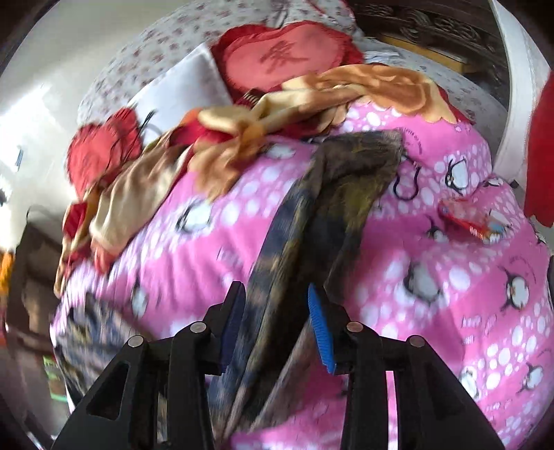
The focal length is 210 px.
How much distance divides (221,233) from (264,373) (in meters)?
0.120

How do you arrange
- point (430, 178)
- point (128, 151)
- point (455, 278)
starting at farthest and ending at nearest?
point (128, 151) > point (430, 178) > point (455, 278)

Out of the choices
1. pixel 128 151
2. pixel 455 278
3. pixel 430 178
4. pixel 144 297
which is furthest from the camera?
pixel 128 151

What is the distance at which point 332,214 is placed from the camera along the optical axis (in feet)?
0.490

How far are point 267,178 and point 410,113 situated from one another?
20.7 centimetres

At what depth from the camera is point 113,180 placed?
0.342 m

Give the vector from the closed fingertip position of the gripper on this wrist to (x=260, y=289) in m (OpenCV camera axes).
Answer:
(-0.013, 0.002, 0.010)

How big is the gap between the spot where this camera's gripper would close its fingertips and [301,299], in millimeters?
17

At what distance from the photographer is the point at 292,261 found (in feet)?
0.441

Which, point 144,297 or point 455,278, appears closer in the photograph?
point 455,278

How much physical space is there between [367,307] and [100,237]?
1.060 ft

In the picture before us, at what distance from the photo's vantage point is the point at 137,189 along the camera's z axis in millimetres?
245

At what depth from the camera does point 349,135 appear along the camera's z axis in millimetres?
257

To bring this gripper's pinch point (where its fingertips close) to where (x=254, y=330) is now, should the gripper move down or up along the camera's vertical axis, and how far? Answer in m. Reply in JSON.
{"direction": "down", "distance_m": 0.027}

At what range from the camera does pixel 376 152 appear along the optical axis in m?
0.228

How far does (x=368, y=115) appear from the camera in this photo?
244mm

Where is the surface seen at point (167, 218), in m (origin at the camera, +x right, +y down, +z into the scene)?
(-0.131, -0.017, 0.229)

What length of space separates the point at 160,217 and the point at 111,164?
425 millimetres

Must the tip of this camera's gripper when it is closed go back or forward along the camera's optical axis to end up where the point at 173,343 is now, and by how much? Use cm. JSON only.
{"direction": "back", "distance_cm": 6.7}

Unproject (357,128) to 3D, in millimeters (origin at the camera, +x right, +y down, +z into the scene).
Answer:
(115, -150, 266)

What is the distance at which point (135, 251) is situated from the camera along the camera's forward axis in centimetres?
22.7

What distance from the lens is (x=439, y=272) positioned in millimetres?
136

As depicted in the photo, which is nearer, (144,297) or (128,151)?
(144,297)

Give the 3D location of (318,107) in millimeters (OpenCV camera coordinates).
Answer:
(56, -171, 252)

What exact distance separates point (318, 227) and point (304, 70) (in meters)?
0.491

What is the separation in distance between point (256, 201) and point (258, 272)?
0.067 m

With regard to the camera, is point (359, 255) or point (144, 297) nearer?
point (359, 255)
